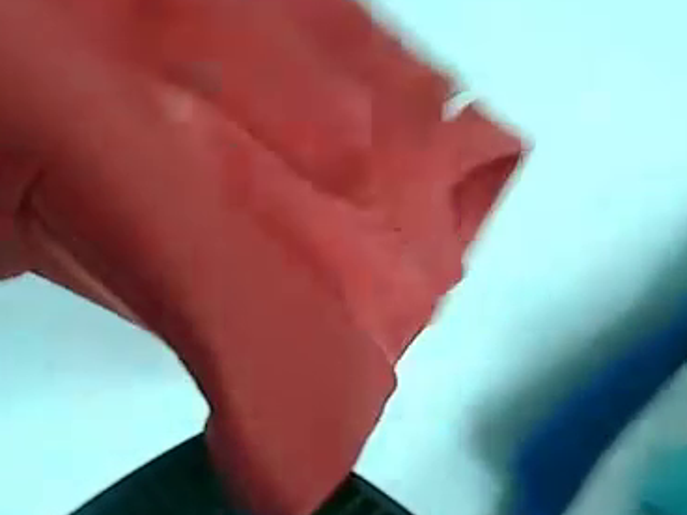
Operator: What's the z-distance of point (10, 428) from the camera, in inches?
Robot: 9.0 in.
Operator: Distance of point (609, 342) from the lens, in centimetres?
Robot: 27.5 cm.
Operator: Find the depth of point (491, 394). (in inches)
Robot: 10.4 in.
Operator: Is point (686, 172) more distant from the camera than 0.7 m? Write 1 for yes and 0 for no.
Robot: 0
